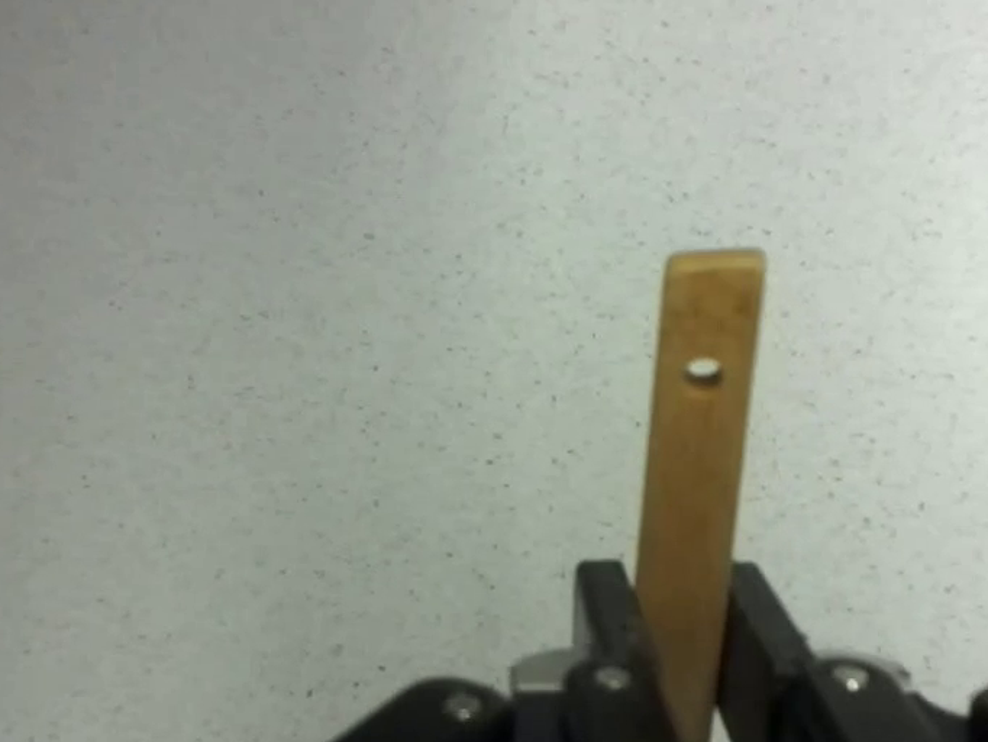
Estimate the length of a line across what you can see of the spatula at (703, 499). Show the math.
Real span: about 1.3 cm
Opposite edges: (643, 493), (738, 503)
Span in the image = sqrt((738 - 643)^2 + (503 - 493)^2) = 96 px
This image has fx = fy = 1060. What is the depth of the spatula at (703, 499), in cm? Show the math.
Depth = focal length * real span / span in the image = 1060 * 1.3 / 96 = 14.4 cm
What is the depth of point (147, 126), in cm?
46.2
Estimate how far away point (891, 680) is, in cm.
12.9
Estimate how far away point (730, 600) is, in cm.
15.4
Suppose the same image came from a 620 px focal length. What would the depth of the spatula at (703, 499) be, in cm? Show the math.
Depth = focal length * real span / span in the image = 620 * 1.3 / 96 = 8.4 cm
